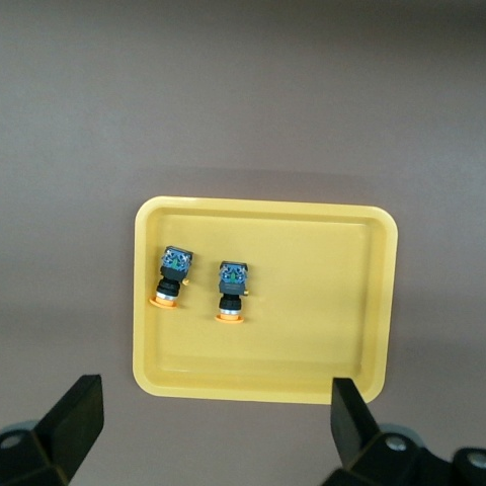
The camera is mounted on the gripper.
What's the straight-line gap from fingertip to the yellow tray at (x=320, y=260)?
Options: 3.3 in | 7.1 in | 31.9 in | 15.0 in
15.0 in

